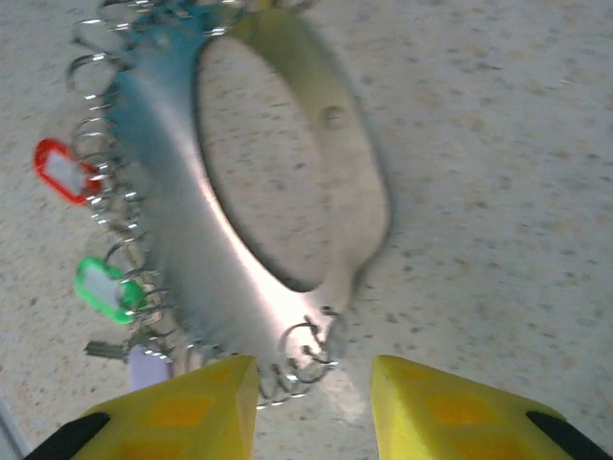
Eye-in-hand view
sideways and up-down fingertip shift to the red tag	137 mm left, 16 mm up
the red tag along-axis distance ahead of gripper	126 mm
